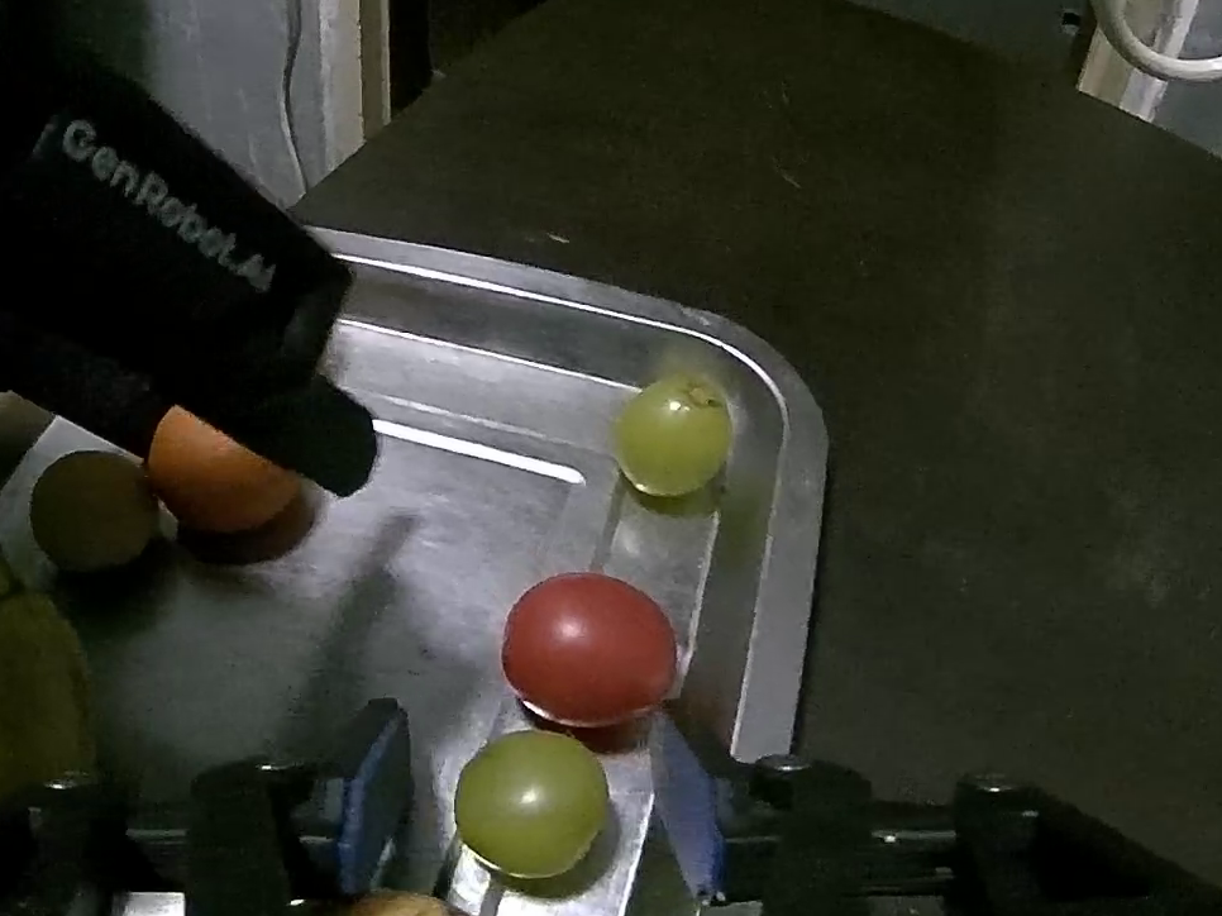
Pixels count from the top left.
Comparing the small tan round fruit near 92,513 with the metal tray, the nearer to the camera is the small tan round fruit.
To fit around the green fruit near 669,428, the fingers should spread 2.7 centimeters.
